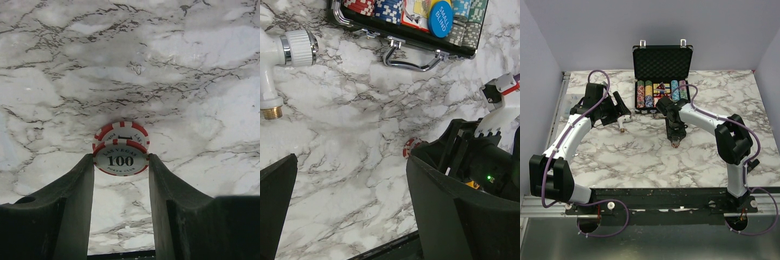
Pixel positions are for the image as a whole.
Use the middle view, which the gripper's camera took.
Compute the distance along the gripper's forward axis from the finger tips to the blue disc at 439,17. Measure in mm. approx. 254 millimetres
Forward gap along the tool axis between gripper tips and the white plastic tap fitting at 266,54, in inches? approx. 4.7 inches
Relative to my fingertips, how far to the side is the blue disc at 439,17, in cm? 12.5 centimetres to the right
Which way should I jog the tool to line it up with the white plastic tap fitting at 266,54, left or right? left
